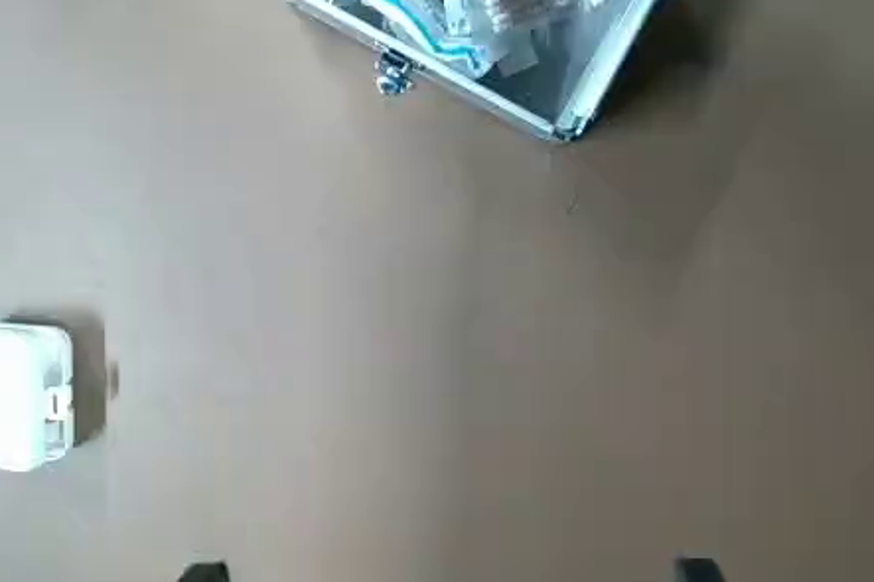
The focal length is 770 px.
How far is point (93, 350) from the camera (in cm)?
62.1
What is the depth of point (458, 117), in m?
0.588
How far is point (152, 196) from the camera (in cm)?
60.0
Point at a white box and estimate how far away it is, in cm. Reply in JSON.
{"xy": [12, 393], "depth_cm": 58.0}
